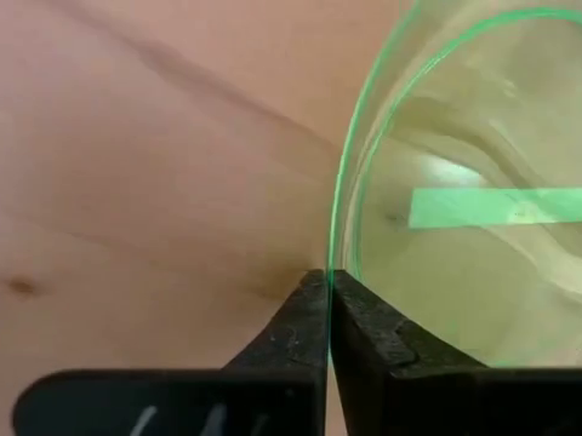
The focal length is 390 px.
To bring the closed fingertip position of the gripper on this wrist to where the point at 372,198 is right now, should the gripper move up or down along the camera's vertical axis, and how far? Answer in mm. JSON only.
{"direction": "up", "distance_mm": 26}

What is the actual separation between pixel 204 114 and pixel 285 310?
0.162ft

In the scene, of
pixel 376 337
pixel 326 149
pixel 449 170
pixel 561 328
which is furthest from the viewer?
pixel 561 328

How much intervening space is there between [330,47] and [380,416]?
89 mm

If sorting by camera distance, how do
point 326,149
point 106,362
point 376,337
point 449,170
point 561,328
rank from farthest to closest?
point 561,328 → point 449,170 → point 326,149 → point 106,362 → point 376,337

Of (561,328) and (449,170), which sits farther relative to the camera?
(561,328)

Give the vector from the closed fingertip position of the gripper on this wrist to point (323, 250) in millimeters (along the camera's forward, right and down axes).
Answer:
(3, 0, -11)

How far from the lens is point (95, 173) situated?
84mm

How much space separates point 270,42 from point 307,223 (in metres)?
0.047

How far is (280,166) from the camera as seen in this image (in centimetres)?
10.3

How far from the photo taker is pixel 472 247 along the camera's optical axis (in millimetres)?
140

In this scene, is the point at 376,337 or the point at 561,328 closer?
the point at 376,337

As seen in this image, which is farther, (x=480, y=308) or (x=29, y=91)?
(x=480, y=308)

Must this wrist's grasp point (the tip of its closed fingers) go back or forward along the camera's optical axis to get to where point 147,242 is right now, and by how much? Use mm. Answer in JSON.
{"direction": "back", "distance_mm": 19}

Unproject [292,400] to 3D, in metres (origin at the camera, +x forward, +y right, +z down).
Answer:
(0.034, 0.000, 0.016)

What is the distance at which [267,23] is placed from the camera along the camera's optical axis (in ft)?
0.319

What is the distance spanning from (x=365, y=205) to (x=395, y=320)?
0.171 feet

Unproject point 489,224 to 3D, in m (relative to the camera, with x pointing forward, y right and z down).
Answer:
(0.143, 0.072, 0.002)

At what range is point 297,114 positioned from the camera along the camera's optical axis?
0.104 meters

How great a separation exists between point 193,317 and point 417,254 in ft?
0.247

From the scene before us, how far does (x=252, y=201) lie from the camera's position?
10.0 centimetres

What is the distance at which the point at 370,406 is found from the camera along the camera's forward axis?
0.210 ft

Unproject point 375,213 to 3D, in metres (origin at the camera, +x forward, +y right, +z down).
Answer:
(0.122, 0.026, -0.001)

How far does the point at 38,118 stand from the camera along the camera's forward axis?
0.078 meters

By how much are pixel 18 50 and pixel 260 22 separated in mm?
52

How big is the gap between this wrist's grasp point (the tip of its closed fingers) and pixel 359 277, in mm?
17

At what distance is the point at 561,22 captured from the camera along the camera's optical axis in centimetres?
14.8
